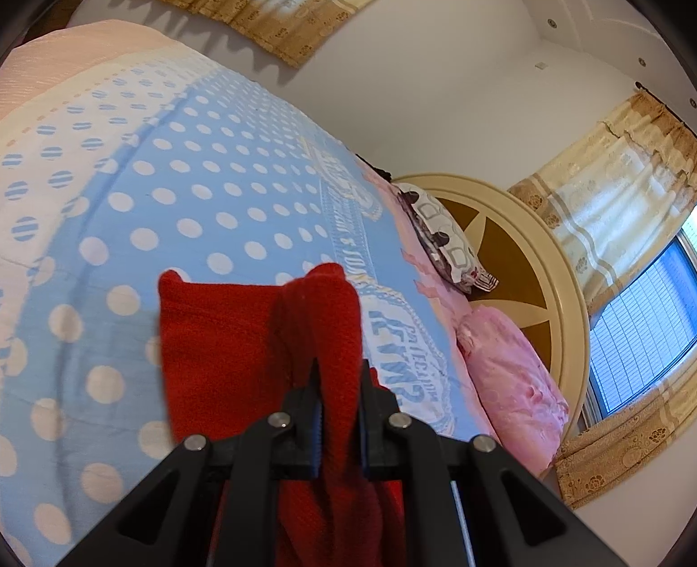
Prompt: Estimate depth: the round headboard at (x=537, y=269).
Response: ~103 cm.

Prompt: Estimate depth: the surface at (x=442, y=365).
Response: ~58 cm.

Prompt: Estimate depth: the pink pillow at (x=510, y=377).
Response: ~63 cm.

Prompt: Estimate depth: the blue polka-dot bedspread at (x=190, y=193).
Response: ~29 cm.

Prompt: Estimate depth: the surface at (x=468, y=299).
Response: ~119 cm.

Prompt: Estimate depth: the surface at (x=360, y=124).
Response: ~186 cm.

